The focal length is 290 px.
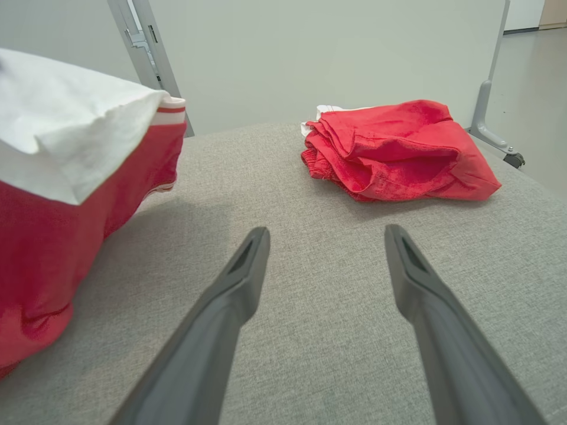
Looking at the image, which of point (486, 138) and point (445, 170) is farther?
point (486, 138)

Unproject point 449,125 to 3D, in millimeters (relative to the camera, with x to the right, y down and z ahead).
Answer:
(164, -86, 270)

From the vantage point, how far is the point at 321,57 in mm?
723

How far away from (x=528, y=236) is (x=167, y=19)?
721 mm

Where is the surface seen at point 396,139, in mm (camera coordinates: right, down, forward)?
(93, -61, 231)

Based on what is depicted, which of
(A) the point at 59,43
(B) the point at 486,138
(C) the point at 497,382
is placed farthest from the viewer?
(B) the point at 486,138

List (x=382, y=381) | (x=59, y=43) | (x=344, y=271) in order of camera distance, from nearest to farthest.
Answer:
(x=382, y=381) < (x=344, y=271) < (x=59, y=43)

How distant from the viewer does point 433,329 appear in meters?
0.067

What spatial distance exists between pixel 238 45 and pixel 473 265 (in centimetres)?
67.3

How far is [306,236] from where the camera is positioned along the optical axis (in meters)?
0.244

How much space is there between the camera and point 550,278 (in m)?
0.187

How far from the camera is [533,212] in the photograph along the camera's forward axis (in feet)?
0.774

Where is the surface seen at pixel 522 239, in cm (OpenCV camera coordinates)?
(19.5, 2.2, 21.5)

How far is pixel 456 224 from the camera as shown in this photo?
0.233 m

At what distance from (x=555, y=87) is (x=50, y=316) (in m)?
2.489

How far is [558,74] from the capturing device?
174.5 centimetres

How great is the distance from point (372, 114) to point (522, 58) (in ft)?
8.886

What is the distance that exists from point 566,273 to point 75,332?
0.353 m

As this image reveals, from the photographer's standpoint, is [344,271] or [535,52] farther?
[535,52]

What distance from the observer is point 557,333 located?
0.162 metres

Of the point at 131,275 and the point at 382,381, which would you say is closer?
the point at 382,381

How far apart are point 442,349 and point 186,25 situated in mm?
743

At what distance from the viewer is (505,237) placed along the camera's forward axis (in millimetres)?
218
